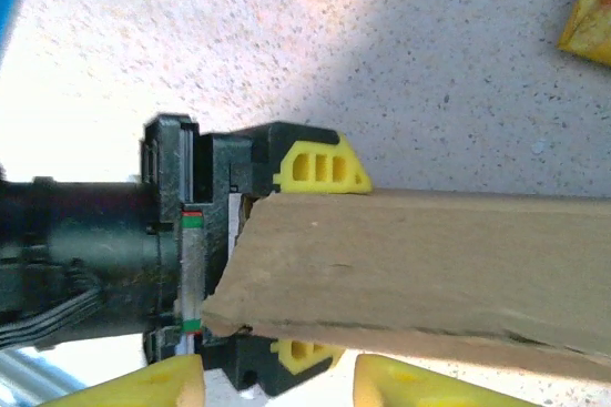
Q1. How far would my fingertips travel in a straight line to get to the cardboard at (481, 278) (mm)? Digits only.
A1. 54

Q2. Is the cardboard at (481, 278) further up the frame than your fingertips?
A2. yes

